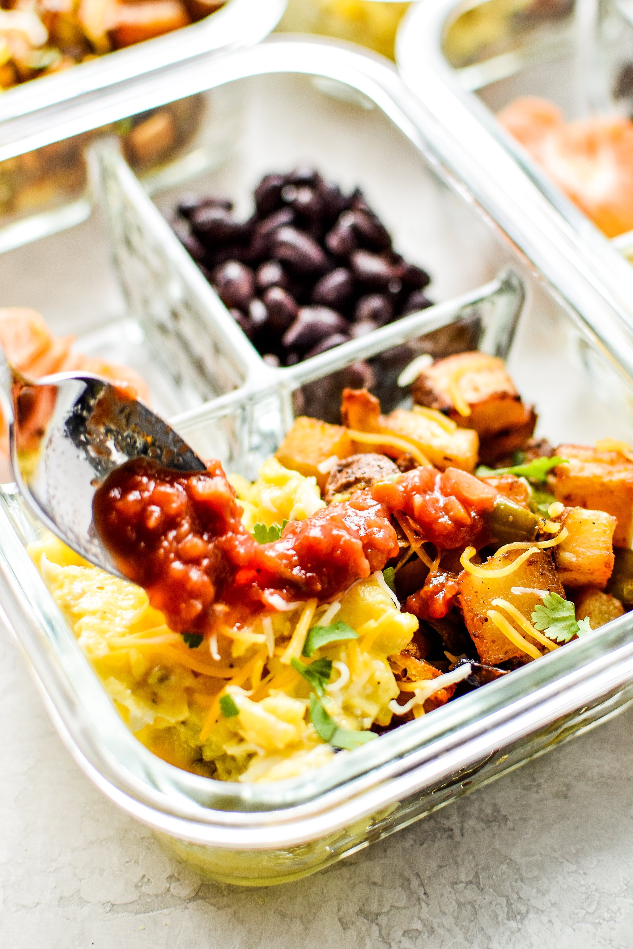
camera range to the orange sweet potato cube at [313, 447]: 33 centimetres.
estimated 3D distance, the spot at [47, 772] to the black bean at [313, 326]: 14 centimetres.
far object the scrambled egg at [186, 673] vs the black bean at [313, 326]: The black bean.
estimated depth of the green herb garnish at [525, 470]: 33 centimetres.
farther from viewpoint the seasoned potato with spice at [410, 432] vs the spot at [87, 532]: The seasoned potato with spice at [410, 432].
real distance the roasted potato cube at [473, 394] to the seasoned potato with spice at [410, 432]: 2 centimetres.
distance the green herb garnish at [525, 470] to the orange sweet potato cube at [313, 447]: 5 centimetres.
